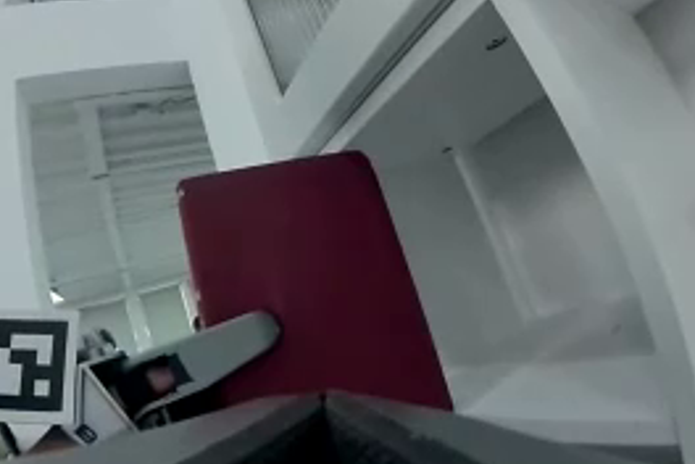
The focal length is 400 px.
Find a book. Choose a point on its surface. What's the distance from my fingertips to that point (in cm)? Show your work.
Where the fingertips would meet: pixel (302, 391), depth ≈ 10.7 cm
Book: pixel (304, 278), depth ≈ 28.3 cm
Forward = object depth - fingertip depth = 28.3 - 10.7 = 17.6 cm
Right of the fingertips ≈ -1.0 cm
Down from the fingertips ≈ 0.0 cm
Straight-line distance = √(forward² + right² + down²) = √(17.6² + (-1.0)² + 0.0²) = 17.6 cm
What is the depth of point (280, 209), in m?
0.299
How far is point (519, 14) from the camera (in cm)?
17.3
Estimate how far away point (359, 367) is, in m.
0.266
